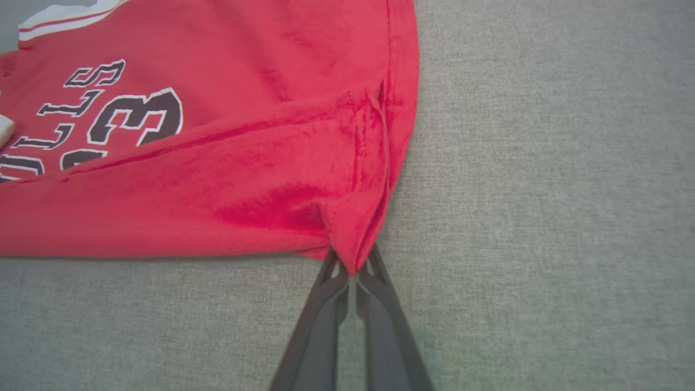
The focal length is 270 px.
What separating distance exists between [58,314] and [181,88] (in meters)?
0.139

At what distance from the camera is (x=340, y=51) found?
0.507 ft

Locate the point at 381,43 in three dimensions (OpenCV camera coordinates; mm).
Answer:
(20, -100, 153)

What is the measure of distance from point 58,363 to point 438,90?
23.4 centimetres

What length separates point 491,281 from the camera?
10.3 cm

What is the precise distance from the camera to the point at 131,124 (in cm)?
15.7

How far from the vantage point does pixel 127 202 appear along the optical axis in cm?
13.5

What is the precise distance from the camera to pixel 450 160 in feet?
0.412

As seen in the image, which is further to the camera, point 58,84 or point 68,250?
point 58,84

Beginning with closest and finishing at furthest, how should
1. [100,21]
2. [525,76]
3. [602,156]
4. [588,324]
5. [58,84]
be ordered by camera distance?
[588,324] < [602,156] < [525,76] < [58,84] < [100,21]

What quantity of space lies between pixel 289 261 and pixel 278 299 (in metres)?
0.017

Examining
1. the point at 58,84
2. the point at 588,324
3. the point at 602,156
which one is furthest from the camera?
the point at 58,84

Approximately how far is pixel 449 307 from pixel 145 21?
0.287 m

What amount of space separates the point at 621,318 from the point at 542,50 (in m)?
0.141

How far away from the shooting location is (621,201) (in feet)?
0.353

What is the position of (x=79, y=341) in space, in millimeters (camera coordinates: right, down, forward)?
(-129, 60, 123)

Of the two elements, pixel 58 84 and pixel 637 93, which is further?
pixel 58 84

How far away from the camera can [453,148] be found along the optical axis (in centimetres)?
12.8

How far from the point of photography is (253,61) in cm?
16.0

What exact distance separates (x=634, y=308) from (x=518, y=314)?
0.140ft

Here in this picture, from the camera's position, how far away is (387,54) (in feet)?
0.490

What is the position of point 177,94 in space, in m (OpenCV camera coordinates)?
(-0.101, -0.073, 0.157)

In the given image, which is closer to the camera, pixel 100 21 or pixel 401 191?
pixel 401 191
